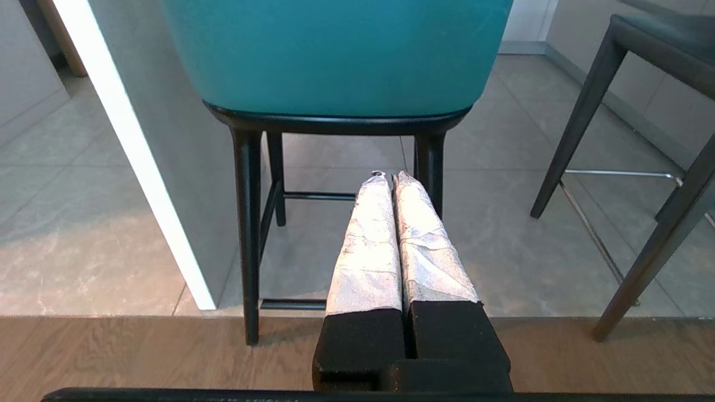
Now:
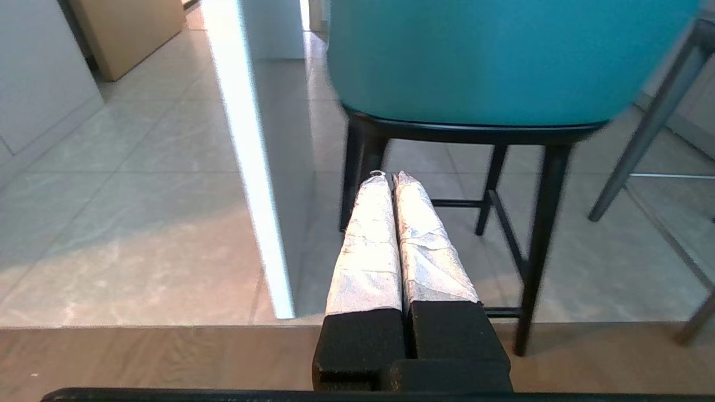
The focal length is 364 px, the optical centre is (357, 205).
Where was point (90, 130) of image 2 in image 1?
[51, 124]
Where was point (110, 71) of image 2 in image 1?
[79, 67]
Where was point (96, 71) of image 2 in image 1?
[64, 67]
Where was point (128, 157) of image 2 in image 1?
[84, 151]
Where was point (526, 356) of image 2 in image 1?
hidden
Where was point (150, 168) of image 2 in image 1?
[103, 162]
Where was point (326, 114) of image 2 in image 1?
hidden
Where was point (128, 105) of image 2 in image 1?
[93, 100]
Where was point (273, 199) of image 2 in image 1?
[168, 191]
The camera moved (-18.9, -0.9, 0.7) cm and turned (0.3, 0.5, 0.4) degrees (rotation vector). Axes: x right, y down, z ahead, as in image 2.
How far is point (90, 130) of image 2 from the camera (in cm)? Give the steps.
In image 1: (51, 124)
Lens distortion: small
Without the rotation = (51, 124) rotated by (-0.3, -0.5, -0.4) degrees = (45, 128)
Disparity in x = 45 - 90 = -45 px
Pixels from centre = 45 - 357 = -312 px
Depth = (focal length · move right - pixels from centre · move ahead) / disparity = (364 · (-18.9) - (-312) · 0.7) / (-45) = (-6879.6 - (-218.4)) / (-45) = -6661.2 / (-45) = 148.0 cm
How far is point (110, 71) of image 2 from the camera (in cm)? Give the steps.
In image 1: (79, 67)
Lens distortion: small
Without the rotation = (79, 67) rotated by (-0.3, -0.5, -0.4) degrees = (74, 70)
Disparity in x = 74 - 110 = -36 px
Pixels from centre = 74 - 357 = -283 px
Depth = (focal length · move right - pixels from centre · move ahead) / disparity = (364 · (-18.9) - (-283) · 0.7) / (-36) = (-6879.6 - (-198.1)) / (-36) = -6681.5 / (-36) = 185.6 cm
